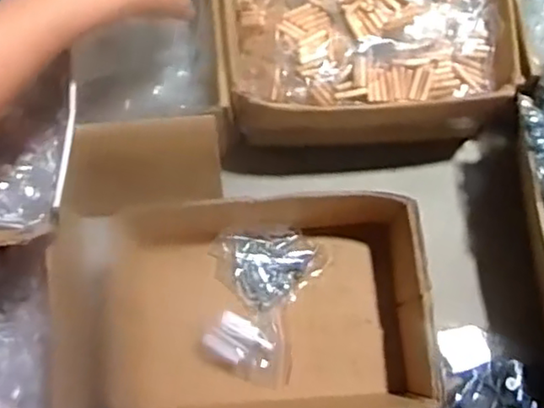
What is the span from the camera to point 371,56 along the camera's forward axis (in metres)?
0.577

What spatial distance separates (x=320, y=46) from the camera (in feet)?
1.914

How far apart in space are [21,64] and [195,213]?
219 millimetres

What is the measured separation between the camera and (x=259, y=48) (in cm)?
64.4

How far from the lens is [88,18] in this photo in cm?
43.1

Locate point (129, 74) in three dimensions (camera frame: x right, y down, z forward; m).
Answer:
(-0.139, -0.127, 0.622)

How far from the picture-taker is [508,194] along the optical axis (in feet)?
2.124

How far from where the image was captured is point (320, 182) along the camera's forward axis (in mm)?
692

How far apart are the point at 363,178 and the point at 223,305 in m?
0.223

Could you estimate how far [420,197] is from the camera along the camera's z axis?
67.7 cm

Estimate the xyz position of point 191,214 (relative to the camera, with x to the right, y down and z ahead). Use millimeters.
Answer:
(-71, 9, 573)

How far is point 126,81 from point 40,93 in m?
0.102

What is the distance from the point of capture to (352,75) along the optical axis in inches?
22.79

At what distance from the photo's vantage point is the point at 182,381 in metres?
0.569

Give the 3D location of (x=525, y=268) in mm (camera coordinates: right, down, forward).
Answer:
(241, 61, 626)

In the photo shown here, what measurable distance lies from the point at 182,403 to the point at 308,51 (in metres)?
0.331
